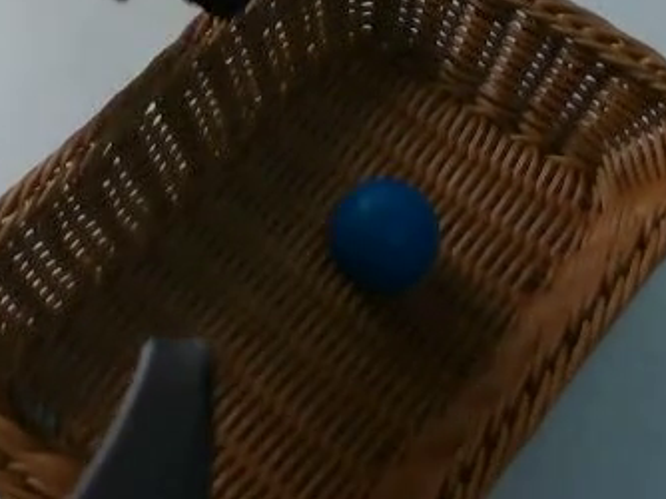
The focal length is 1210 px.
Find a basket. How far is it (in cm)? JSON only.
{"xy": [389, 52], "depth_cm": 57.1}
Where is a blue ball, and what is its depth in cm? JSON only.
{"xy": [385, 228], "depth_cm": 47.5}
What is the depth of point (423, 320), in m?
0.494
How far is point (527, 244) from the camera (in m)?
0.512
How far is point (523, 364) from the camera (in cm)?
43.7
